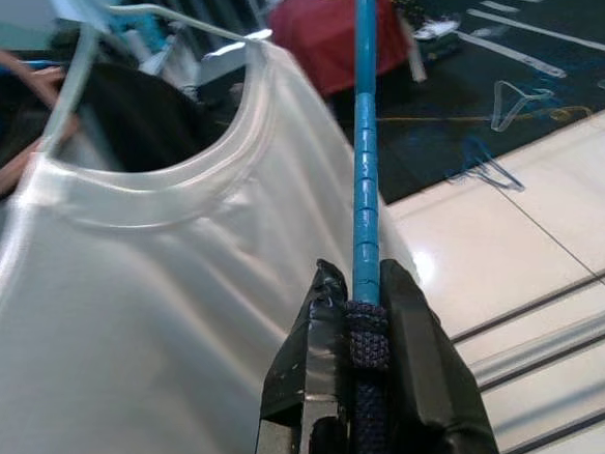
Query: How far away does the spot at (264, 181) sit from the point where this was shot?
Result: 285 millimetres
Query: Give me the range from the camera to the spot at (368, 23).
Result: 140 millimetres
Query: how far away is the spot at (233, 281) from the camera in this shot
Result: 252 millimetres
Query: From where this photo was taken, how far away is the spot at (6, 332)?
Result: 159 millimetres
